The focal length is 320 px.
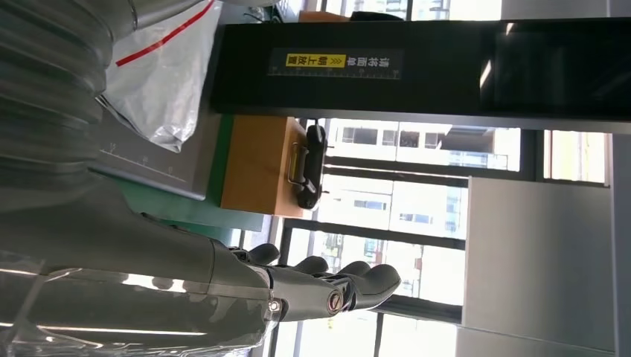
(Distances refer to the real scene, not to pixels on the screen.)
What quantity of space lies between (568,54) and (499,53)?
0.260ft

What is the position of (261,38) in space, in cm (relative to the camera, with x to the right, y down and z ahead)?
(-8.7, -23.6, 52.3)

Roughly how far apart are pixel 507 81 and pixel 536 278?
2.591 meters

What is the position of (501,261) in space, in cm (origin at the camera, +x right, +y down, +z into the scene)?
(146.5, 61.7, 248.6)

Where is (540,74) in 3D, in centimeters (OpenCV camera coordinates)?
(29.0, -13.9, 40.7)

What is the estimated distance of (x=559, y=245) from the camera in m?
2.417

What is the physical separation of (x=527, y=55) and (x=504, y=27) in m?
0.050

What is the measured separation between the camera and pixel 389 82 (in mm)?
456

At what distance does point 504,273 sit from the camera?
2.462m

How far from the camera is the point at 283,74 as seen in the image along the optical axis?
1.635 ft

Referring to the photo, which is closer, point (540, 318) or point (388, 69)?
point (388, 69)

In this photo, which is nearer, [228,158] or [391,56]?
[391,56]

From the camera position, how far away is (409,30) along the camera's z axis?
46.2cm

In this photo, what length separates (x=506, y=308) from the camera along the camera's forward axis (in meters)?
2.405

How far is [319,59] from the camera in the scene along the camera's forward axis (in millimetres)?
489

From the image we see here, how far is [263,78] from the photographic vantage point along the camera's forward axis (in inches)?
19.96

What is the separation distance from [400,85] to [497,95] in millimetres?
125

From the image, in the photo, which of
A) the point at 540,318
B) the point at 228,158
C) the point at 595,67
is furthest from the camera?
the point at 540,318

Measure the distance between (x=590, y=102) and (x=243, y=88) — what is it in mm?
472

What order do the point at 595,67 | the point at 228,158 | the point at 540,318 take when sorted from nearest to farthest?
1. the point at 595,67
2. the point at 228,158
3. the point at 540,318

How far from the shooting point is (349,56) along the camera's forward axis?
1.569 feet

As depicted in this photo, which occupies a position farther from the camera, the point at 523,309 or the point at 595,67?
the point at 523,309

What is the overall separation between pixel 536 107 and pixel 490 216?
98.27 inches
